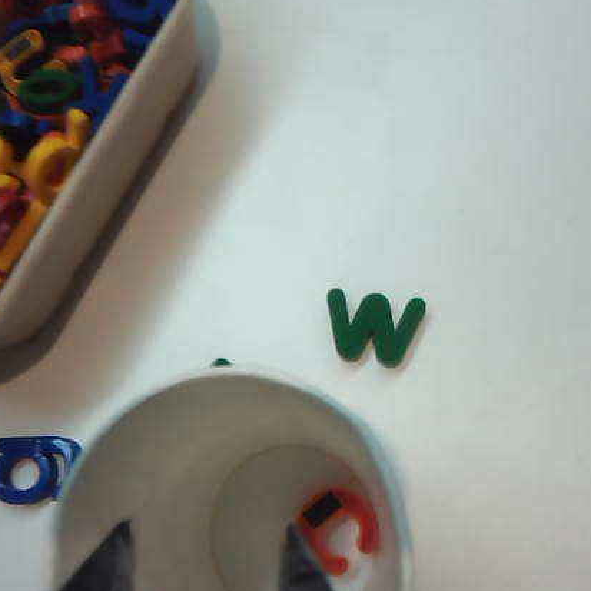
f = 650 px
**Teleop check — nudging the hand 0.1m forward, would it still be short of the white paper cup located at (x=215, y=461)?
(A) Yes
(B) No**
(B) No

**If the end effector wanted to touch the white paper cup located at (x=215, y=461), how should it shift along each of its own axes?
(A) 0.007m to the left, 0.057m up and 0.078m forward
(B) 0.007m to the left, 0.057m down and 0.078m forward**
(B) 0.007m to the left, 0.057m down and 0.078m forward

